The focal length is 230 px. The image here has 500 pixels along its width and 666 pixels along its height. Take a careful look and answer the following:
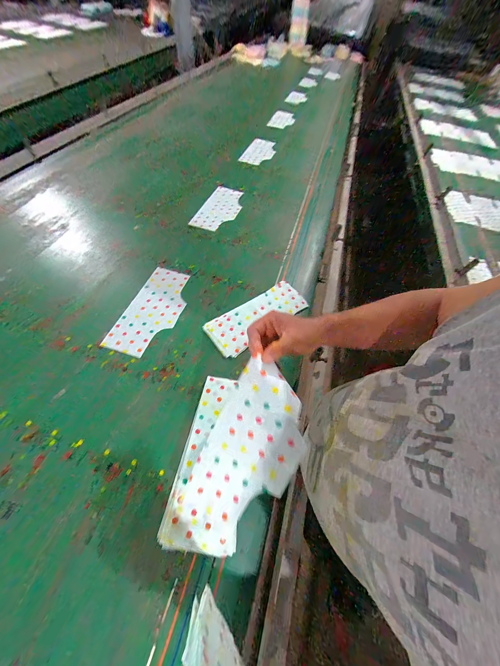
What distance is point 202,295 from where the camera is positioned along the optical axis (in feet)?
2.178

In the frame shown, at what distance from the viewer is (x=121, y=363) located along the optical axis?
0.534 m

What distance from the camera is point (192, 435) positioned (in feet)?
1.504

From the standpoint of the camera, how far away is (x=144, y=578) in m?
0.346

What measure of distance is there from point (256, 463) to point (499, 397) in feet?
0.968

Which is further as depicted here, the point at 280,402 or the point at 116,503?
the point at 116,503

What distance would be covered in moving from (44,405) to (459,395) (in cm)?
65.7

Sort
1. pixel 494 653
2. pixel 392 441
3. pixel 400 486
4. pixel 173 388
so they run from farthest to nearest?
pixel 173 388 → pixel 392 441 → pixel 400 486 → pixel 494 653

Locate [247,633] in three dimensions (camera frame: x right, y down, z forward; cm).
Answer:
(-0.4, 42.5, 32.2)

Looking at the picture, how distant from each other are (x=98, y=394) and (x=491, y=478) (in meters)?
0.597

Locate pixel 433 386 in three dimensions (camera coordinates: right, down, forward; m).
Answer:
(0.193, 0.056, 0.239)

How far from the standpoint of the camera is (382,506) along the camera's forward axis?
9.32 inches

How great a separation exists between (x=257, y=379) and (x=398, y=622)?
27.2 cm

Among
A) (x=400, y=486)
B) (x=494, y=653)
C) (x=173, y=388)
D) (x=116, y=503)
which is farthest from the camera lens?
(x=173, y=388)

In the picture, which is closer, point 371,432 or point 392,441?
point 392,441

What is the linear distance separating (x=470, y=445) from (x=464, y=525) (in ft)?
0.196

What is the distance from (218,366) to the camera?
21.83 inches

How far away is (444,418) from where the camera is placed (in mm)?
219

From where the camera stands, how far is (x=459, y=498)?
183 millimetres

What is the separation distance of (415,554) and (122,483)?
443mm

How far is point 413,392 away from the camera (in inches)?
10.19

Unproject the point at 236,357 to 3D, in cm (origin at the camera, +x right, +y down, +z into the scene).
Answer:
(-3.3, 6.2, 56.6)

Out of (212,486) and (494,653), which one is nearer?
(494,653)
